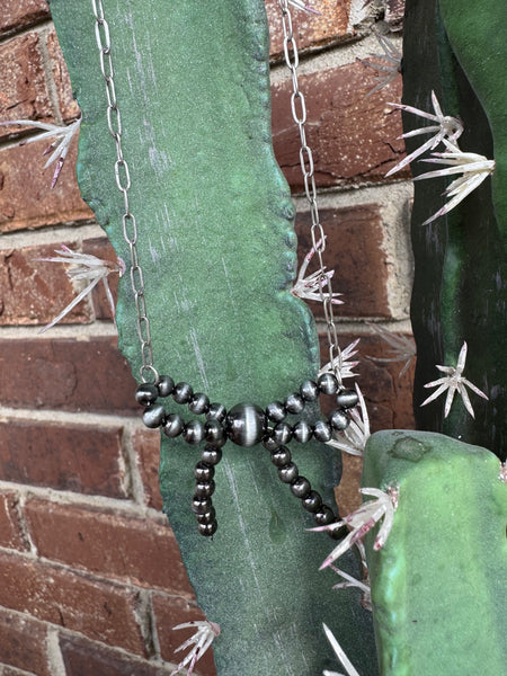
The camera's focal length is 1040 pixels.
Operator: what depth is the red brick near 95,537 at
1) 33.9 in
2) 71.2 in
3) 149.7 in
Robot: 1
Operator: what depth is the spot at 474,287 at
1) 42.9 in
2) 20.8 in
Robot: 2
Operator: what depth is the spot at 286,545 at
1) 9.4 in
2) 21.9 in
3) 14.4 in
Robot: 2
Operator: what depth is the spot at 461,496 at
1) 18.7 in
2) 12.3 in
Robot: 1
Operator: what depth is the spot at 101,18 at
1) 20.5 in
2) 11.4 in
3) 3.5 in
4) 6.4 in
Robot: 1
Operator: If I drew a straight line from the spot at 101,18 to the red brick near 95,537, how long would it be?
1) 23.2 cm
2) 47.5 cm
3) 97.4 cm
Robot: 2
